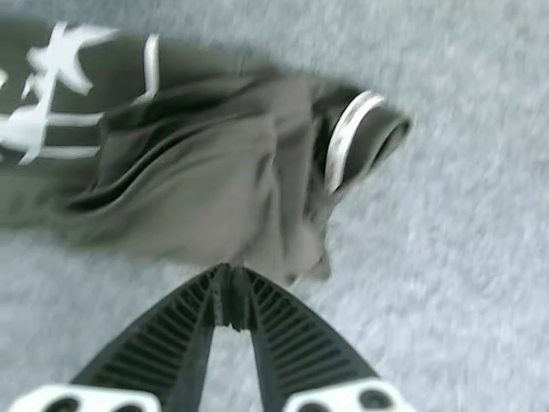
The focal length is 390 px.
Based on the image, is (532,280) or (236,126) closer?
(236,126)

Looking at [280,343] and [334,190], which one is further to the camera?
[334,190]

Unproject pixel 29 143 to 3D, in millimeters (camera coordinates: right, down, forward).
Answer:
(-125, -31, 205)

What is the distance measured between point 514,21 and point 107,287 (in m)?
0.28

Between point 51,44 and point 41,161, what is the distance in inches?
2.36

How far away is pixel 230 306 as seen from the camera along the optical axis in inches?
4.73

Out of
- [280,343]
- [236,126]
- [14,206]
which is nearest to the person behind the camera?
[280,343]

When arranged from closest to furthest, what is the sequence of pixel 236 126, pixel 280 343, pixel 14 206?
pixel 280 343
pixel 236 126
pixel 14 206

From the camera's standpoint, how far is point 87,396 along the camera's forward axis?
0.240 feet

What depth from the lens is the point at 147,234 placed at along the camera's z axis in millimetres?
193

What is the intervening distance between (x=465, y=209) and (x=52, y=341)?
0.831 ft

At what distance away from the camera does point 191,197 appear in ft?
0.60

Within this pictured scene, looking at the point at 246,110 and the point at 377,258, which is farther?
the point at 377,258

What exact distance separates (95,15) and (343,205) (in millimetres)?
177

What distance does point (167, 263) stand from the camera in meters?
0.23

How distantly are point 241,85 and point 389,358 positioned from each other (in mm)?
178

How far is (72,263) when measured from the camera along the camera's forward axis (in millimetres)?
228

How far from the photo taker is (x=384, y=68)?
0.726 ft

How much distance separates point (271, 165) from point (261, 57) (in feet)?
0.25

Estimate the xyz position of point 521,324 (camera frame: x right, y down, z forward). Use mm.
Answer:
(151, 73, 234)

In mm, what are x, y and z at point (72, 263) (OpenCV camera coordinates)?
(-114, 35, 228)

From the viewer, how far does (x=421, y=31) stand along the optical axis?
0.22 m

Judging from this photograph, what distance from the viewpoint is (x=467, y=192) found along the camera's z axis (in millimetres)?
227
